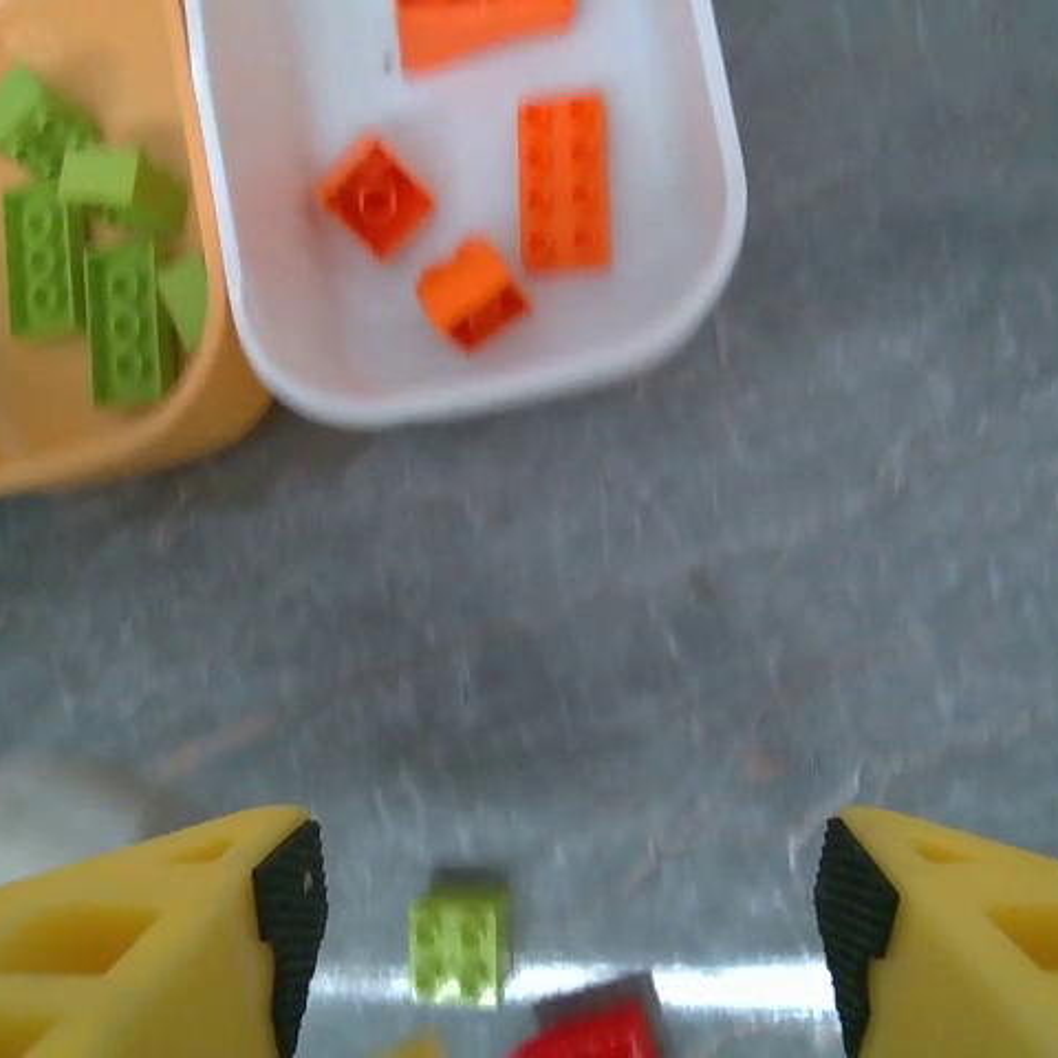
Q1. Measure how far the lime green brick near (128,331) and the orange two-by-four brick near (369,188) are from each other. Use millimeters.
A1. The distance is about 116 mm.

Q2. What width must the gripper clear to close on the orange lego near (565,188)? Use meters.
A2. I'd put it at 0.031 m.

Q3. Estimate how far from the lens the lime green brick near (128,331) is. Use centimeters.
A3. It's roughly 33.9 cm from the lens.

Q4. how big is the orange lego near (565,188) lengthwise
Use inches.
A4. Around 2.5 in, longest side.

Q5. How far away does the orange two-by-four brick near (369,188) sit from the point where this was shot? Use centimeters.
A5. Looks like 30.7 cm.

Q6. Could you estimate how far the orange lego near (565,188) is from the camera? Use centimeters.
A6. The camera is 30.7 cm from the orange lego near (565,188).

